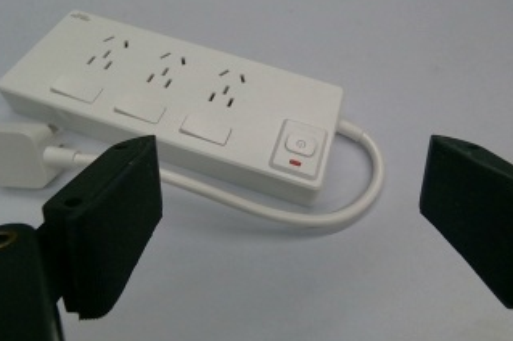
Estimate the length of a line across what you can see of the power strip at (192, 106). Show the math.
True size ≈ 21.3 cm
Edge pixels: (25, 56), (330, 148)
Apparent size = sqrt((330 - 25)^2 + (148 - 56)^2) = 319 px
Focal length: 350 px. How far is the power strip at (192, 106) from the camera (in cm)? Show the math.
Distance = focal length * true size / apparent size = 350 * 21.3 / 319 = 23.4 cm
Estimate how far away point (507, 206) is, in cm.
7.7
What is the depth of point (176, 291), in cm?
18.8
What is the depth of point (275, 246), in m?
0.21
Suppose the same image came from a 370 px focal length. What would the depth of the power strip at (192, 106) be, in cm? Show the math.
Distance = focal length * true size / apparent size = 370 * 21.3 / 319 = 24.7 cm
